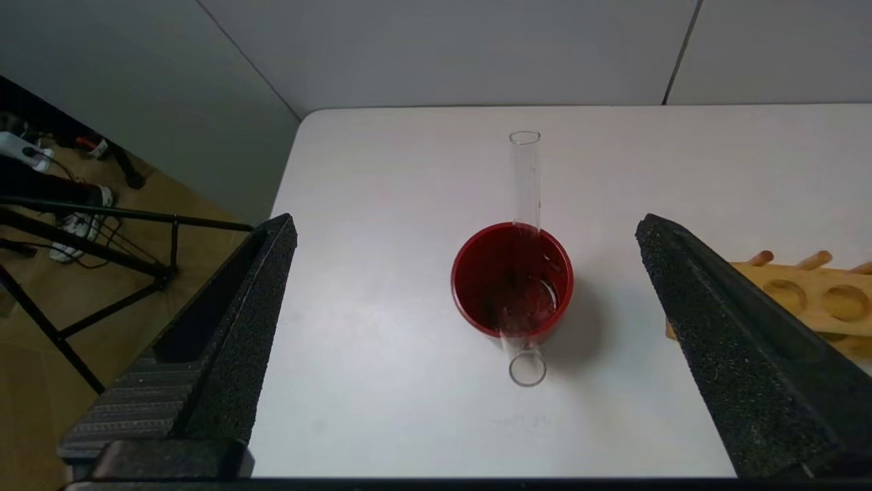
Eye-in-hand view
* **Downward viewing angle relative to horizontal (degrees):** 64°
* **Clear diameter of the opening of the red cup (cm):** 7.6 cm
